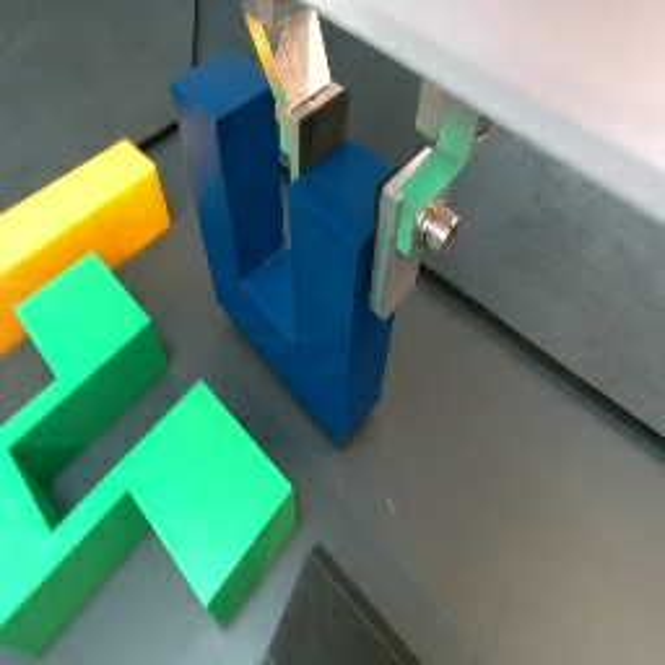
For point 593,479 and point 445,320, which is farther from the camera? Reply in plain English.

Point 445,320 lies farther out.

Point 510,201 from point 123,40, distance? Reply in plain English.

About 30.2 centimetres.

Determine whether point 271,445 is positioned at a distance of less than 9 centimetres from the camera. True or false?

False.

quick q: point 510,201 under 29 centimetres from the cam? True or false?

True.

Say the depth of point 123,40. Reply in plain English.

The depth is 31.7 centimetres.

